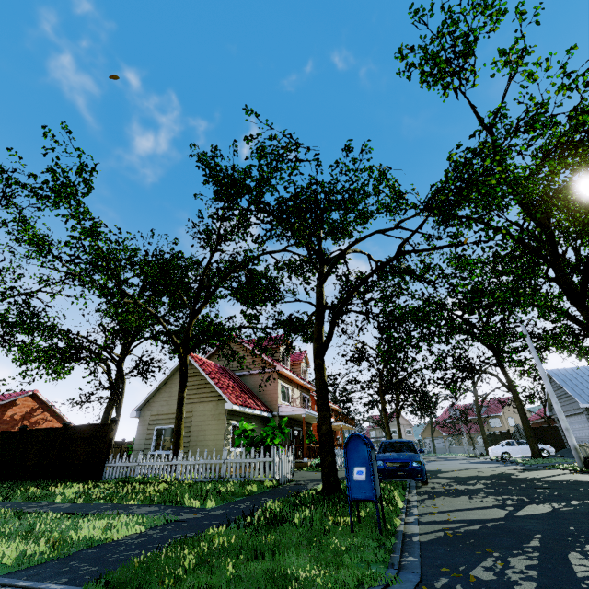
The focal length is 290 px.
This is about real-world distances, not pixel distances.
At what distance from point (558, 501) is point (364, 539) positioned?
222 inches

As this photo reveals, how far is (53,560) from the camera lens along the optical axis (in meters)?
3.64

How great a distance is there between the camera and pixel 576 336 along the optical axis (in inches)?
631

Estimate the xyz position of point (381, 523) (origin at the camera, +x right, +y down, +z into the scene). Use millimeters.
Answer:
(1307, 3437, 4426)

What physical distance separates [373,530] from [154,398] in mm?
17132

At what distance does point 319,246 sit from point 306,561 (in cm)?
947

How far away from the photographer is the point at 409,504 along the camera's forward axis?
664 centimetres

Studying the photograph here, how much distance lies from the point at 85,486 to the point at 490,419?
68922 millimetres

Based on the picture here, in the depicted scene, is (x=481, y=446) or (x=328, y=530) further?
(x=481, y=446)

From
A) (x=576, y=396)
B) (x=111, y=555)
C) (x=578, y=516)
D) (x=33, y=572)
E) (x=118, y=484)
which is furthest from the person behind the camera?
(x=576, y=396)

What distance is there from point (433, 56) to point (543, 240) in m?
11.2

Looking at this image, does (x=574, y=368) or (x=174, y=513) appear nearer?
(x=174, y=513)

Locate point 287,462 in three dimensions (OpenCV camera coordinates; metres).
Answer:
(-0.27, 6.46, 11.32)

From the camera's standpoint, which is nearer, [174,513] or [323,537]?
[323,537]

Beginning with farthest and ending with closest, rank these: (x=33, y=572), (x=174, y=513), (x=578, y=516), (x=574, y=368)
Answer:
1. (x=574, y=368)
2. (x=174, y=513)
3. (x=578, y=516)
4. (x=33, y=572)

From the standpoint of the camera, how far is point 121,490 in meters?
9.48

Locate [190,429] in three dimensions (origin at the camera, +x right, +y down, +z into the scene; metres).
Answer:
(-5.70, 7.43, 16.22)

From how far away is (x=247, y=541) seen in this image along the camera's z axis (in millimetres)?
3891

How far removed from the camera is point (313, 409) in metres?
35.0

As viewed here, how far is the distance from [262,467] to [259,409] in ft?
27.0

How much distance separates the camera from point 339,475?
13.7 meters

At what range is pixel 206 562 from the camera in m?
3.04

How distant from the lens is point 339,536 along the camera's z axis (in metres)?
3.92
